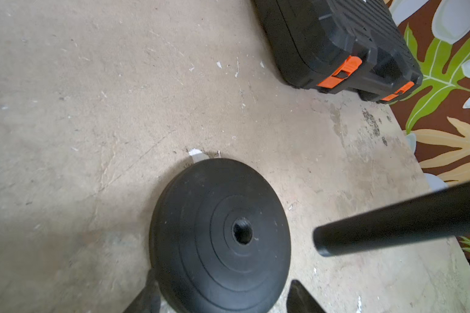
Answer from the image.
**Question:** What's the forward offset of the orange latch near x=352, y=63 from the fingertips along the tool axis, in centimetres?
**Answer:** 22.6 centimetres from the fingertips.

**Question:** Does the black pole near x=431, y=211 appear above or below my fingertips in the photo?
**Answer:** In the photo, the black pole near x=431, y=211 is above the fingertips.

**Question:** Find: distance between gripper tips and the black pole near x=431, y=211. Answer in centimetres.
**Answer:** About 8.6 centimetres.

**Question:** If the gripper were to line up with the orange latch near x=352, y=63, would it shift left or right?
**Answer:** Easy: right.

